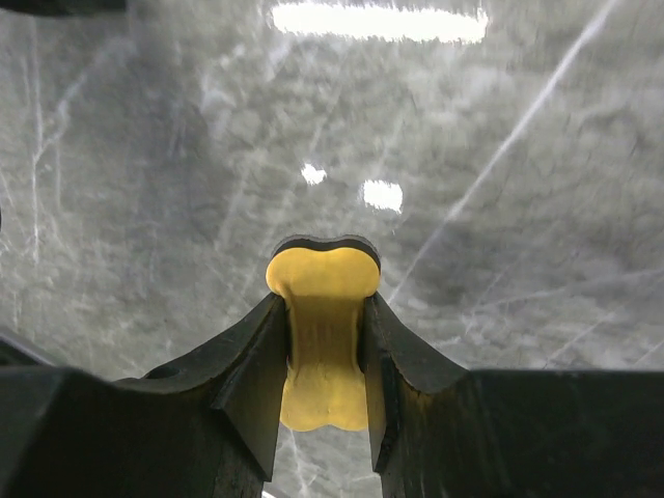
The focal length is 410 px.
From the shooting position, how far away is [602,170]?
0.495 feet

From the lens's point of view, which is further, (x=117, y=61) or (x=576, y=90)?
(x=117, y=61)

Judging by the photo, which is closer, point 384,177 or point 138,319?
point 384,177

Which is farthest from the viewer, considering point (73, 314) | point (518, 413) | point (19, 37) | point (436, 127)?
point (73, 314)

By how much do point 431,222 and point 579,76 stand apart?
7.9cm

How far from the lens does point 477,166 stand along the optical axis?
0.559ft

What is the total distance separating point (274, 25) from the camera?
0.621ft

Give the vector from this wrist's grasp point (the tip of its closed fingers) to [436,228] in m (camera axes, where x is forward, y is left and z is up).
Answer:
(0.039, -0.050, 0.027)

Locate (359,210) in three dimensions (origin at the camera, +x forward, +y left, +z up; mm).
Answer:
(203, -10, 18)

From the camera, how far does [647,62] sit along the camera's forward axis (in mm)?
135

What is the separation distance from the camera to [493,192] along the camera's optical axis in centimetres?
17.1

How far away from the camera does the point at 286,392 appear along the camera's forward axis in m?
0.062

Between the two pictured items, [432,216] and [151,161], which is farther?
[151,161]

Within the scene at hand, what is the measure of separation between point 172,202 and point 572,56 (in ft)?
0.747

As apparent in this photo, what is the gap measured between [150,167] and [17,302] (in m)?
0.294

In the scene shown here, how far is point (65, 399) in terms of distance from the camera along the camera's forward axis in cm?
3.4

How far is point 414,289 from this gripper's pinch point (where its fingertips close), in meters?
0.070

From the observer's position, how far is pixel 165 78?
0.753 ft

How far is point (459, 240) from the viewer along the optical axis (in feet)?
0.607

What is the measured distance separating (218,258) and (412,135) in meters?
0.148

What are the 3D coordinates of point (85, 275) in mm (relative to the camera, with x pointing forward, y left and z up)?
(342, 215, -24)

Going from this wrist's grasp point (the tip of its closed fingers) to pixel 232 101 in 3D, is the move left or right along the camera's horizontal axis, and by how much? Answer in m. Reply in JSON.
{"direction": "left", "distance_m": 0.051}

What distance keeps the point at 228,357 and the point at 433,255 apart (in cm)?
13.2

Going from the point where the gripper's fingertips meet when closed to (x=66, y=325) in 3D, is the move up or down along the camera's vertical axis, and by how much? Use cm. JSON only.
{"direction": "down", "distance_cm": 5.7}

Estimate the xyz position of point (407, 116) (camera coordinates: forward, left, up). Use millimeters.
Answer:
(176, -29, 56)

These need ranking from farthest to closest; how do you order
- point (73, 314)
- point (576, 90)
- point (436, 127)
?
point (73, 314), point (436, 127), point (576, 90)

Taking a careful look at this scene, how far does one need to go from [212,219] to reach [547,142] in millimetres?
186
